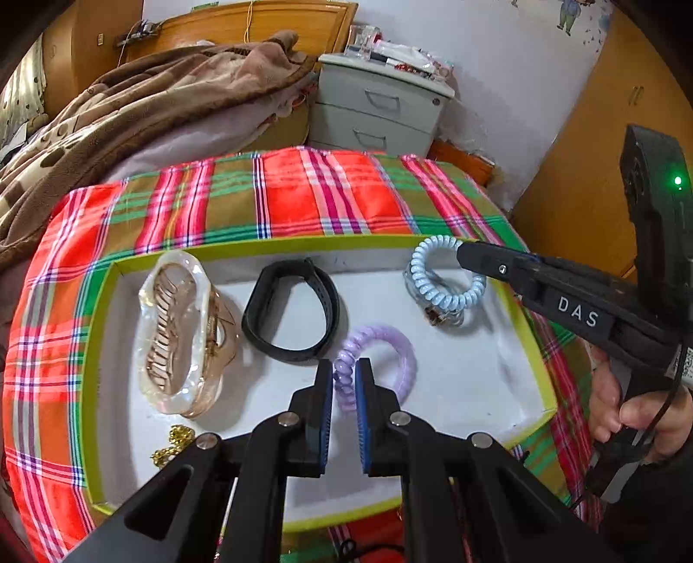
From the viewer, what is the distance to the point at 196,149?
366mm

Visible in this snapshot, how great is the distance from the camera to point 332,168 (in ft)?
0.846

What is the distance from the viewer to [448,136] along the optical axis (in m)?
0.862

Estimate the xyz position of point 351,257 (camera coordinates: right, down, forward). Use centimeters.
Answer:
(0.6, -2.8, 18.1)

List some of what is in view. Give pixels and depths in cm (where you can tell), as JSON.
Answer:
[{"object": "silver bracelet", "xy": [442, 314]}, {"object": "tray", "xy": [526, 347], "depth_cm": 15.7}, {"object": "purple coil band", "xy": [381, 368]}]

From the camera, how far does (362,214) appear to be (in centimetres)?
23.2

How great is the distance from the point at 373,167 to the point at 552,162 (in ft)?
3.916

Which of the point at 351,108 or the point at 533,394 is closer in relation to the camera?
the point at 533,394

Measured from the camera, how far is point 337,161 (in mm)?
267

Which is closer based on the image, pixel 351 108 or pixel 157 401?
pixel 157 401

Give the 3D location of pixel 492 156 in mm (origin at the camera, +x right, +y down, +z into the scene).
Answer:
(716, -679, 998)

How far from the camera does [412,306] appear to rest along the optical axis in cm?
18.6

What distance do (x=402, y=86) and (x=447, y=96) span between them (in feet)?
0.432

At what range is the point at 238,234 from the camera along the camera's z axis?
189 mm

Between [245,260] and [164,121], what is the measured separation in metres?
0.396

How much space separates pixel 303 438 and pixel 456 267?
193mm

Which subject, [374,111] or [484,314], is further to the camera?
[374,111]

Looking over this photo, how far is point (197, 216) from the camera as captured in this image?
187 mm
